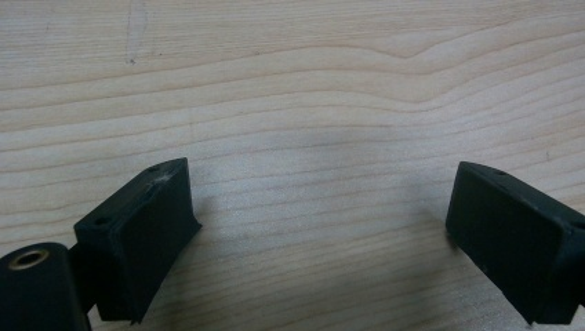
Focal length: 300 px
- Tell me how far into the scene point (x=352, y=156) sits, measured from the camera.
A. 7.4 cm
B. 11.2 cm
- B. 11.2 cm
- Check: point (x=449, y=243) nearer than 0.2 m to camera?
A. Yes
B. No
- A. Yes
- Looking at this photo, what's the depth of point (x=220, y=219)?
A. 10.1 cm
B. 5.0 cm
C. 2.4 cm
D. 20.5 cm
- A. 10.1 cm
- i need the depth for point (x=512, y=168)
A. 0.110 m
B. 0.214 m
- A. 0.110 m
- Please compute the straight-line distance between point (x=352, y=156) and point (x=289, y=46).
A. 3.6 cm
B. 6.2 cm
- B. 6.2 cm
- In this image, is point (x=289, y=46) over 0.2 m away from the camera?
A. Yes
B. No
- B. No
